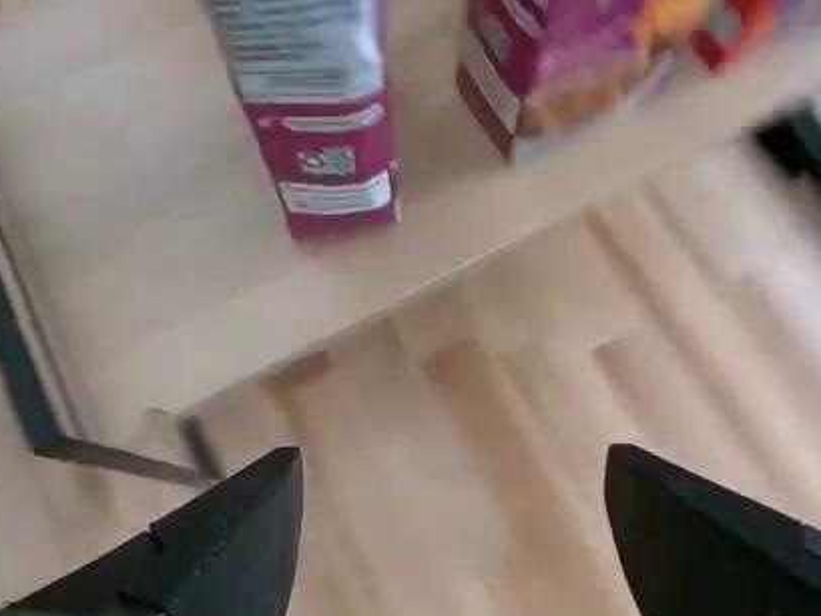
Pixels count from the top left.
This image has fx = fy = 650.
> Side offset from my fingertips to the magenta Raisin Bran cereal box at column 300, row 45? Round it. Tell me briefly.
From here, 3 cm to the left.
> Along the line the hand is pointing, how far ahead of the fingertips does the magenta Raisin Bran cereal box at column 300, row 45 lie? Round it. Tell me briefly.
About 7 cm along the axis.
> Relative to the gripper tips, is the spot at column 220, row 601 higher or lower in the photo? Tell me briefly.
The spot at column 220, row 601 is lower in the photo.
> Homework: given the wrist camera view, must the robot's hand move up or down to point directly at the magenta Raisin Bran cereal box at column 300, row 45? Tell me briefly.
Shift up.
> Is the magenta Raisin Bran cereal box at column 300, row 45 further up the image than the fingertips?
Yes.
